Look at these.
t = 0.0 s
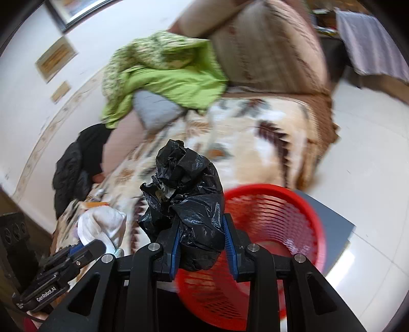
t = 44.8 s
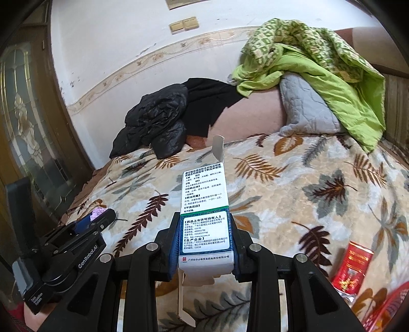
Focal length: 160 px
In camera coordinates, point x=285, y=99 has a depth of five hundred forty-two millimetres.
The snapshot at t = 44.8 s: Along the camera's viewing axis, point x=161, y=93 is six hundred eighty-six millimetres out.
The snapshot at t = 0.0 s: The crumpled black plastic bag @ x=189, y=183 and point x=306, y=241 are one hundred seventy-nine millimetres apart.
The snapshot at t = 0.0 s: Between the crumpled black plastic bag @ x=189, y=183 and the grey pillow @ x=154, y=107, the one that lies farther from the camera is the grey pillow.
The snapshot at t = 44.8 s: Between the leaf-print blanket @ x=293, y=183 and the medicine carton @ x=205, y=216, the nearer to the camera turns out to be the medicine carton.
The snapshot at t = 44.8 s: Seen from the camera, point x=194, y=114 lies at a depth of six hundred seventy-three millimetres.
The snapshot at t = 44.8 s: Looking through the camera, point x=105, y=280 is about forty-seven millimetres away.
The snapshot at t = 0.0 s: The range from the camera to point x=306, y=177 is three hundred seventy-two millimetres.
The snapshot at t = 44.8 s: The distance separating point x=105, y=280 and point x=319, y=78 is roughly seven hundred sixty-one millimetres.
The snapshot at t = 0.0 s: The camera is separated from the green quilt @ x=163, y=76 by six hundred forty-four millimetres.
